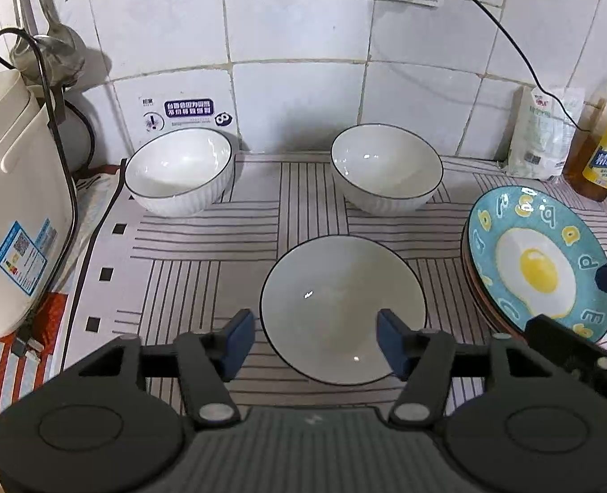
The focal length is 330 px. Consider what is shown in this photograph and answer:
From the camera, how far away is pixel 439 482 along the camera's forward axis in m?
0.041

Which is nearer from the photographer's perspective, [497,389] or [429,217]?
[497,389]

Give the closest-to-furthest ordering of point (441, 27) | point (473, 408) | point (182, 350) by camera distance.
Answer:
point (473, 408)
point (182, 350)
point (441, 27)

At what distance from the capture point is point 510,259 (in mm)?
290

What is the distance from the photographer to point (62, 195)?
0.299 meters

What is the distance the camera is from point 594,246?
0.275 meters

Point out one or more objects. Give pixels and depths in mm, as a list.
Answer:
- stacked plates [541, 259]: 289 mm

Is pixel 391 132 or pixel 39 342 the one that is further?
pixel 391 132

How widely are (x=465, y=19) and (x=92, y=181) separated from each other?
50.5cm

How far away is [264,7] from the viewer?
267mm

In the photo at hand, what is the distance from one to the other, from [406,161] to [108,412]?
1.200 feet

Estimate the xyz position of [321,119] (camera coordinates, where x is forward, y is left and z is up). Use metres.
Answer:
(0.384, -0.021, 0.154)

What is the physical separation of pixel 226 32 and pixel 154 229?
22.2cm

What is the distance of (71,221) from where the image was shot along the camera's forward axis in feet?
1.057

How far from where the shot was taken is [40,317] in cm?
27.0

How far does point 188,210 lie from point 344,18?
0.821 feet

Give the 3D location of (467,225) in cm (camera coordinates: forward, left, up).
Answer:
(28.4, -15.2, 1.9)

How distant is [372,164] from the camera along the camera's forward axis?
370mm
